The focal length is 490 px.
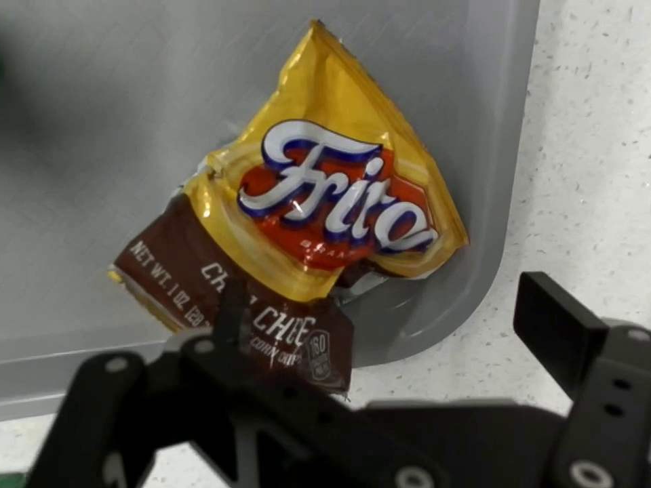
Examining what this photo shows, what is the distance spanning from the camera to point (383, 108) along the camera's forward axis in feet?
0.625

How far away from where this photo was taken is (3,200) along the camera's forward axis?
184 mm

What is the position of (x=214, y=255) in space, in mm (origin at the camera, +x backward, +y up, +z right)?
(-179, -4, -41)

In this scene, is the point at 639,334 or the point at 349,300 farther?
the point at 349,300

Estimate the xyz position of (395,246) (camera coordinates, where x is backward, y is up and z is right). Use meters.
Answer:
(-0.200, -0.001, 0.027)

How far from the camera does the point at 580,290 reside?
276 mm

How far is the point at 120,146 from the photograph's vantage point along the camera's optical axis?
7.34 inches

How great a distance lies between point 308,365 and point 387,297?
0.069 metres

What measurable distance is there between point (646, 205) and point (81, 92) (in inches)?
10.53

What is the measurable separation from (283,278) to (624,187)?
179 mm

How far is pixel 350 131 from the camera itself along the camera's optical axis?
0.615 feet

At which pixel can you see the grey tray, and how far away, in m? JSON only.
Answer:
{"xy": [75, 270], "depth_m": 0.203}

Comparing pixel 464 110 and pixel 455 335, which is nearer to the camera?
pixel 464 110

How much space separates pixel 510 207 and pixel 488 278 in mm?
37

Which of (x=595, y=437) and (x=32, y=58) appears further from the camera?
(x=32, y=58)

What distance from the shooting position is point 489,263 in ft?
0.765

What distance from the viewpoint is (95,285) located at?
20.8 centimetres

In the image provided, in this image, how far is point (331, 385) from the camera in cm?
20.6
